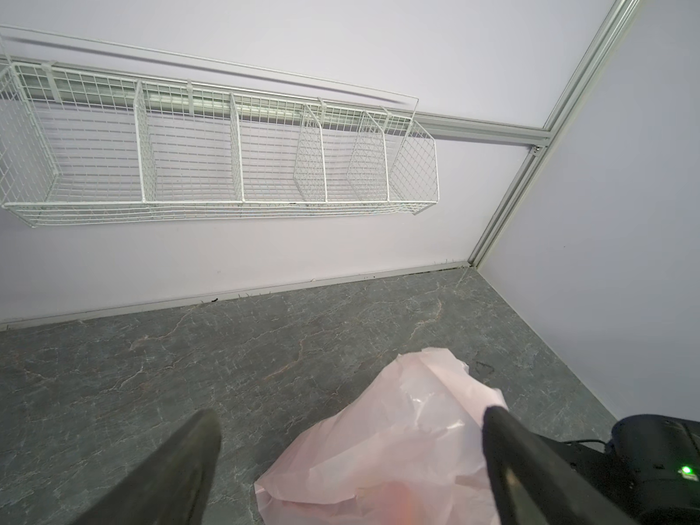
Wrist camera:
distance from camera to the surface at (284, 59)?
1: 648 millimeters
2: 435 millimeters
2: 435 millimeters
The surface at (77, 143) from the surface at (81, 490), distance?
1: 427 millimeters
2: 1177 millimeters
3: 709 millimeters
1: 427 millimeters
At what distance from the camera does the surface at (593, 420) appear?
1: 390 millimeters
2: 1039 millimeters
3: 636 millimeters
3: 636 millimeters
which one is more distant the surface at (104, 379) or the surface at (20, 471)
1: the surface at (20, 471)
2: the surface at (104, 379)
2: the surface at (104, 379)
Please compute the straight-line distance between the surface at (20, 471) and the surface at (104, 379).
1: 126 millimeters
2: 88 millimeters
1: 126 millimeters
What's the depth to the surface at (77, 143)?
1: 851 millimeters
2: 395 millimeters
2: 395 millimeters
